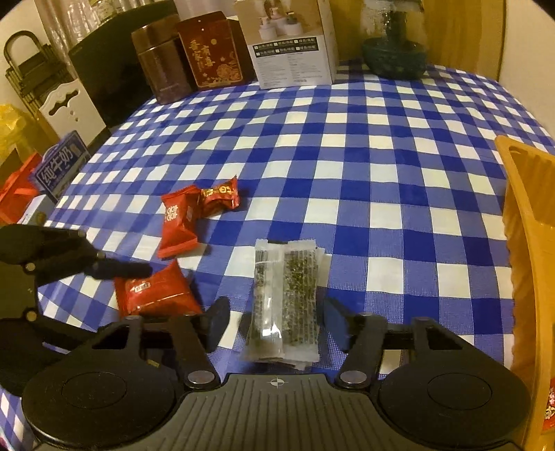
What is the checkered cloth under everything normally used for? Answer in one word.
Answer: Covering
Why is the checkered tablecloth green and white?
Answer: It's actually blue and white.
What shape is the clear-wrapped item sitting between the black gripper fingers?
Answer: It is roughly rectangular, longer than it is wide.
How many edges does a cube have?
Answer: A cube has twelve edges.
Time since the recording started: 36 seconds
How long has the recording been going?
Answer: 36 seconds
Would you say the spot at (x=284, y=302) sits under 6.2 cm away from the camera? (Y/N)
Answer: N
